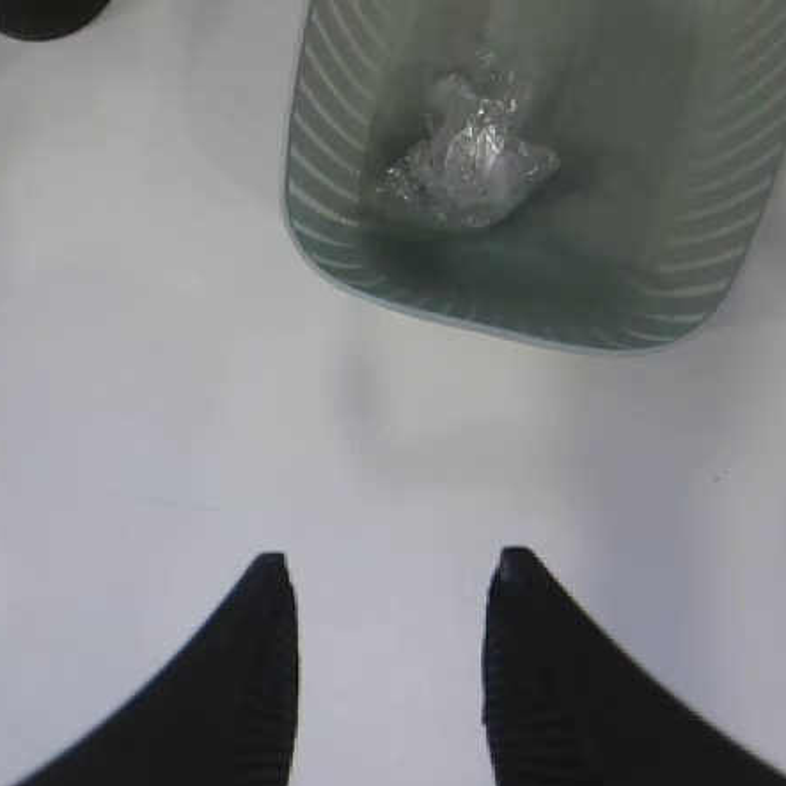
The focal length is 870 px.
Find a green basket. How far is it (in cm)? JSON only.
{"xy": [533, 267], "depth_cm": 36.0}
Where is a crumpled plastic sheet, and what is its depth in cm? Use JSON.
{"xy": [465, 158], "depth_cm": 32.8}
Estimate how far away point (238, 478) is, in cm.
37.4
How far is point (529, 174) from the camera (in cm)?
33.1
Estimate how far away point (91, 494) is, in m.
0.380
